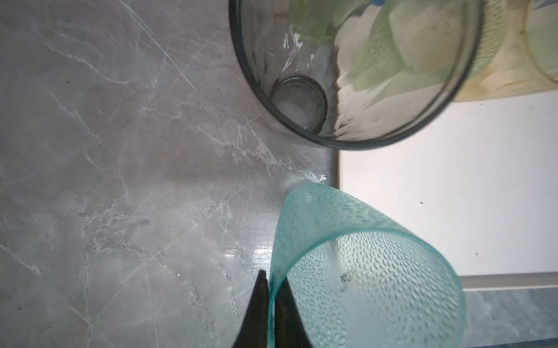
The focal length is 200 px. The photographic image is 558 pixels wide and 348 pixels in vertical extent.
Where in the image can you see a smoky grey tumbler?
[347,75]

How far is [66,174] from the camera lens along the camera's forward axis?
0.655 feet

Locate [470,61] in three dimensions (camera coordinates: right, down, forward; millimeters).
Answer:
(66, -34, 64)

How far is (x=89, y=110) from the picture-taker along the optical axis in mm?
196

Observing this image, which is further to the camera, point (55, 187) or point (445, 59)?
point (55, 187)

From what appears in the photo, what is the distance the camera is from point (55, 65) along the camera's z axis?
19.3 centimetres

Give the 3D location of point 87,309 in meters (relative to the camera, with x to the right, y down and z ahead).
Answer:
(-0.197, 0.139, 0.209)

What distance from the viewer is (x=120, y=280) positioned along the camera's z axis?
20.8 centimetres

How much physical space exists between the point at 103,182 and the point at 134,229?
0.182ft

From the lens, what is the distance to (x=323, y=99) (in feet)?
0.642

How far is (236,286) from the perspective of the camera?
0.695 feet

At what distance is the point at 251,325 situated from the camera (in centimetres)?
6.3

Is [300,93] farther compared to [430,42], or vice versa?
[300,93]

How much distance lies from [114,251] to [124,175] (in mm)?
77

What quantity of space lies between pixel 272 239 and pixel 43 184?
0.788ft

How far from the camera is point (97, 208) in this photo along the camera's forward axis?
0.203 m

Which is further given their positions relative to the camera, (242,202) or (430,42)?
(242,202)

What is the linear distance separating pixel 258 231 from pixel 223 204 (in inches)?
1.77
